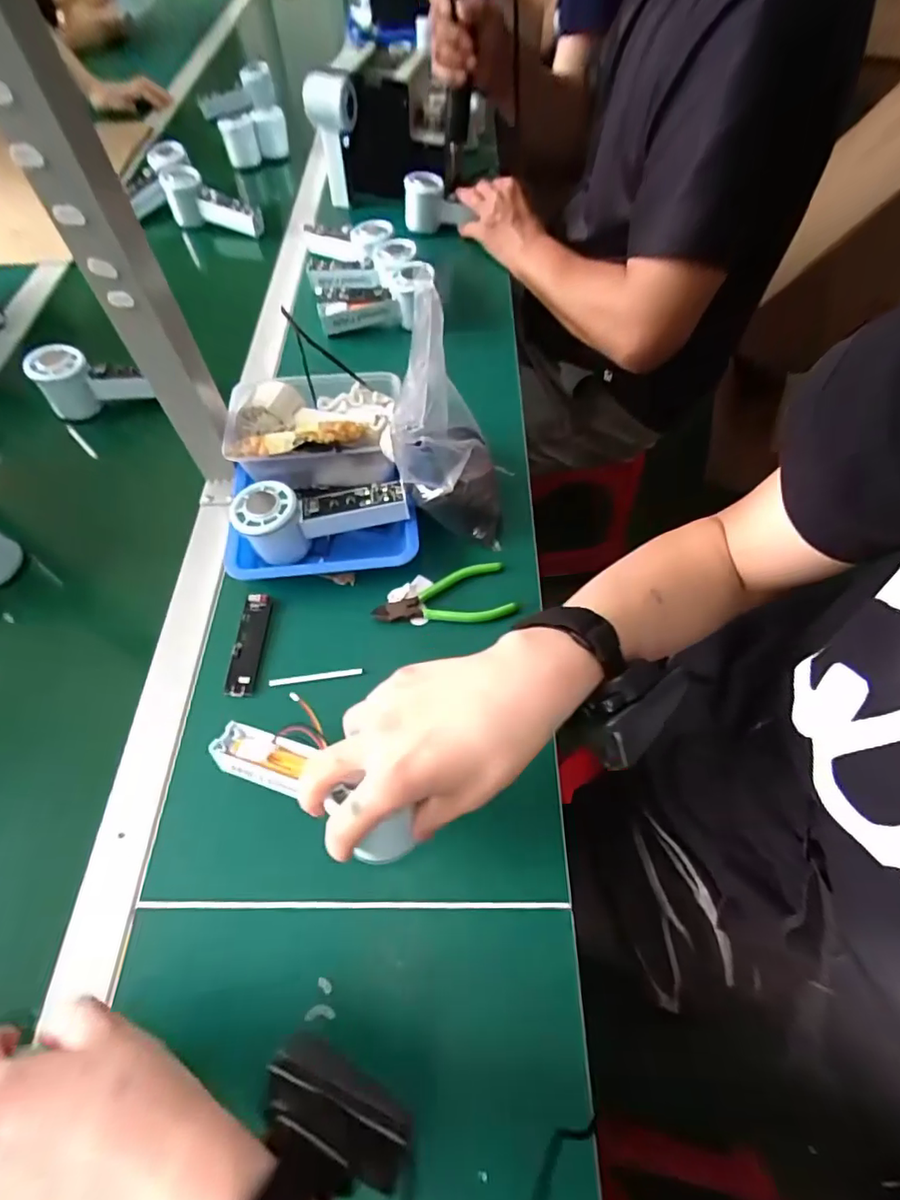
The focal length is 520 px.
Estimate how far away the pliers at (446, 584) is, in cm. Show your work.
Edges: (373, 616), (519, 606)
Real size across the view ≈ 13.1 cm
Apparent size = √((519 - 373)² + (616 - 606)²) = 146 px
Distance from the camera = focal length × real size / apparent size = 520 × 13.1 / 146 = 46.7 cm
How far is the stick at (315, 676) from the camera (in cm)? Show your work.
Edges: (268, 684), (363, 671)
Real size across the view ≈ 8.1 cm
Apparent size = √((363 - 268)² + (684 - 671)²) = 96 px
Distance from the camera = focal length × real size / apparent size = 520 × 8.1 / 96 = 43.9 cm
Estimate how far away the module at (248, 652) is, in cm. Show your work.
Edges: (262, 593), (237, 697)
Real size across the view ≈ 9.2 cm
Apparent size = √((262 - 237)² + (697 - 593)²) = 107 px
Distance from the camera = focal length × real size / apparent size = 520 × 9.2 / 107 = 44.7 cm
